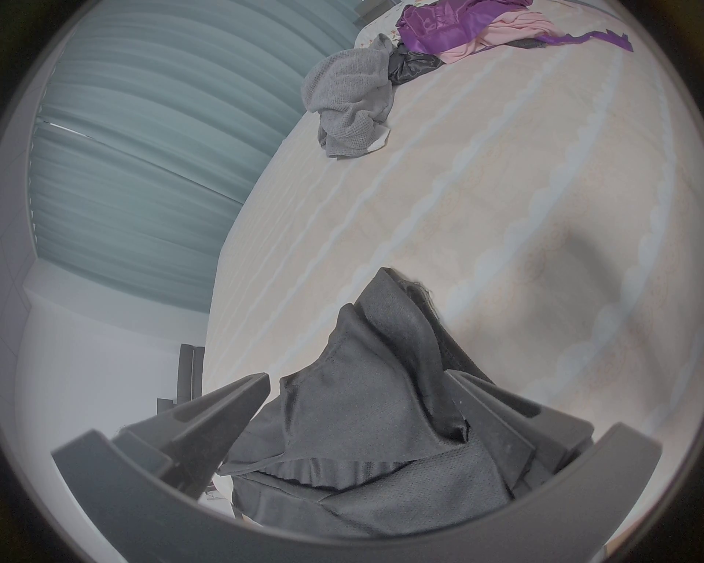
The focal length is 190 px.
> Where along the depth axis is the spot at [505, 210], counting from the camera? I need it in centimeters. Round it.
I'd say 10 centimeters.
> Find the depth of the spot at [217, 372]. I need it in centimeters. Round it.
The spot at [217, 372] sits about 50 centimeters away.
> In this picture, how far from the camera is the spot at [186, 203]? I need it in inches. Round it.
I'd say 44 inches.
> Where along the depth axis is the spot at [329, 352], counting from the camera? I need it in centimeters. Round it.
It's about 17 centimeters away.
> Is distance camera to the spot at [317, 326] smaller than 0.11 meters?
no
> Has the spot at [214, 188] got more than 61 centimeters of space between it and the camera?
yes
